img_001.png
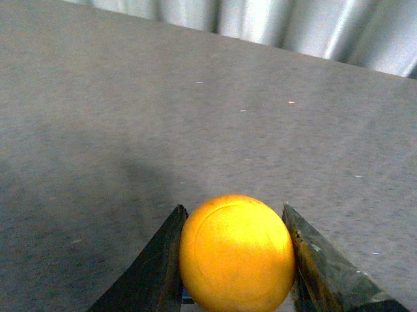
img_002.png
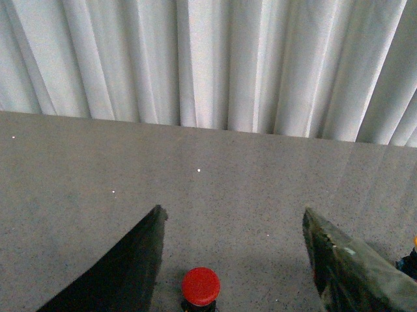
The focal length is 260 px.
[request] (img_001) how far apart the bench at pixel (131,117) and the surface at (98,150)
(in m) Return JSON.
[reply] {"estimate_m": 0.068}
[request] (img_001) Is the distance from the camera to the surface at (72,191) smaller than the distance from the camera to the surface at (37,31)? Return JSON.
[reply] {"estimate": true}
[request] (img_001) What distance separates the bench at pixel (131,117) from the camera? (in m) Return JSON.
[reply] {"estimate_m": 0.344}
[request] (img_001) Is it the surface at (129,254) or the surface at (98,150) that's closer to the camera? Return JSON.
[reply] {"estimate": "surface at (129,254)"}
